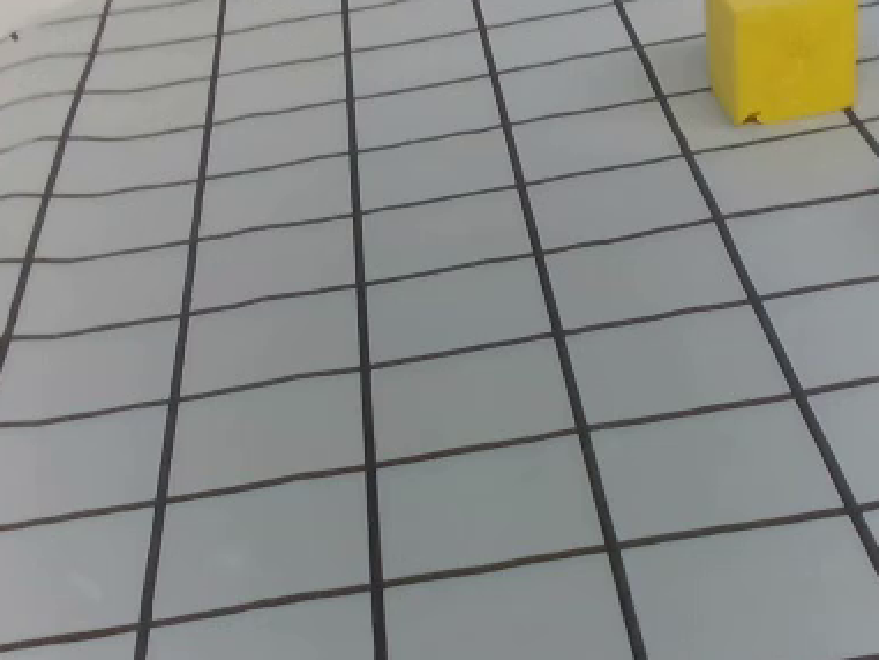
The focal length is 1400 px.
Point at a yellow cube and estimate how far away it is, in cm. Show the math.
Pixel: (783, 12)
Edge pixels: (707, 35), (854, 35)
Size in the image = 854 - 707 = 147 px
Real size ~ 4.8 cm
Distance from the camera = focal length * real size / size in the image = 1400 * 4.8 / 147 = 45.7 cm
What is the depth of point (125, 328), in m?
0.43
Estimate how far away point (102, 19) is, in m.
0.64
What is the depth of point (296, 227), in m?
0.46
